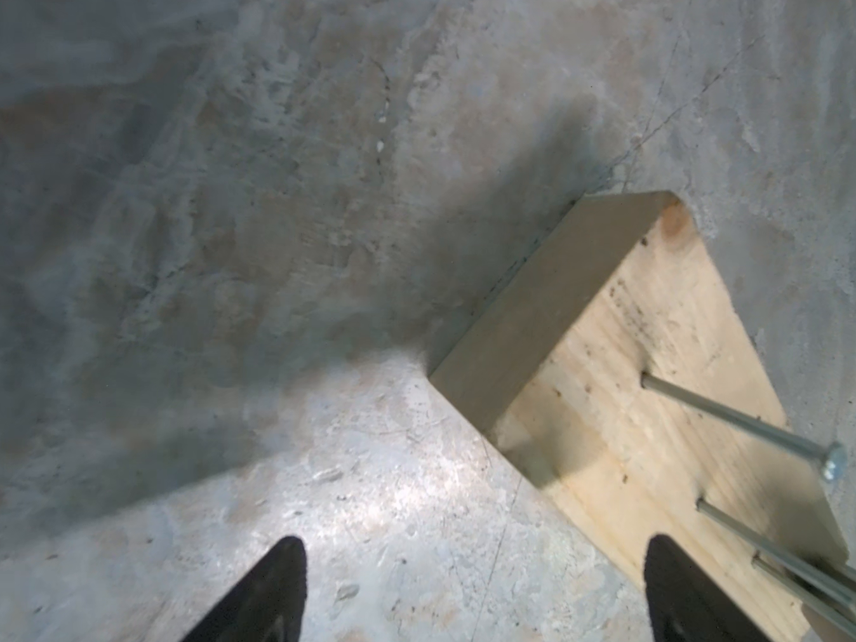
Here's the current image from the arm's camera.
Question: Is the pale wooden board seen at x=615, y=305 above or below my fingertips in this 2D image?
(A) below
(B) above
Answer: (B)

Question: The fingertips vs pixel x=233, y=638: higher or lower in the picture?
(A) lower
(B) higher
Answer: (B)

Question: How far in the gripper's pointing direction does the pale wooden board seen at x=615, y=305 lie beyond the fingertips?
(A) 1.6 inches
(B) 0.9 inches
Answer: (A)

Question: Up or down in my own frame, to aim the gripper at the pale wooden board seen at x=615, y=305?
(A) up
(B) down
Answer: (A)

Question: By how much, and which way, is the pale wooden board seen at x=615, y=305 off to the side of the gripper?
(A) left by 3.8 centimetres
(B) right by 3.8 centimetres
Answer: (B)

